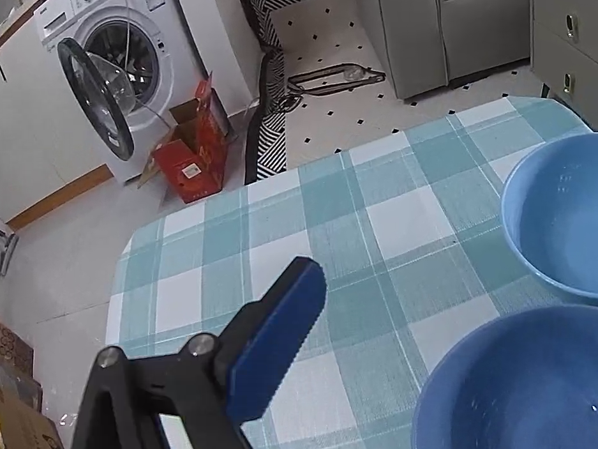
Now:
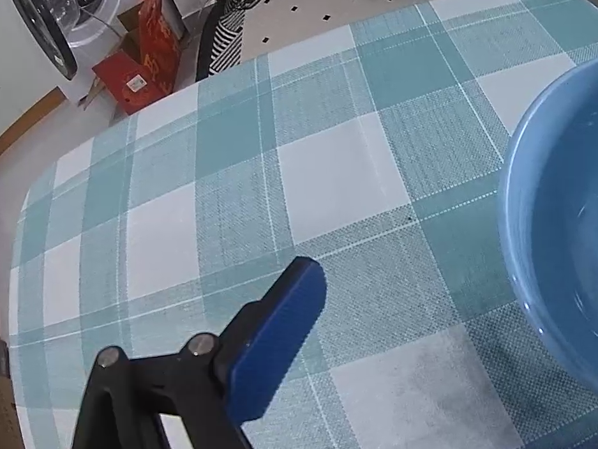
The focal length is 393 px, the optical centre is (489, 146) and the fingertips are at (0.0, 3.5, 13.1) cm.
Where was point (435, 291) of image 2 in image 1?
[474, 288]
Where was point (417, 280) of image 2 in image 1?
[461, 282]
